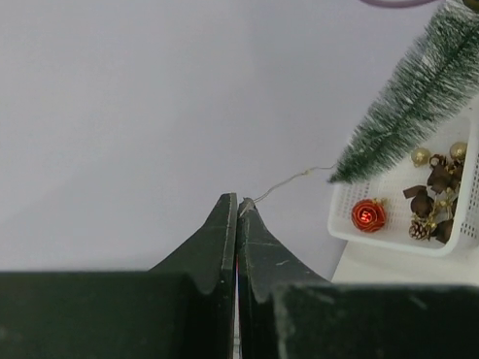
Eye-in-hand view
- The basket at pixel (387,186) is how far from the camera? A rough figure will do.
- Roughly 36 inches.
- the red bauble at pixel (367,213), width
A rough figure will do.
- I'd estimate 3 inches.
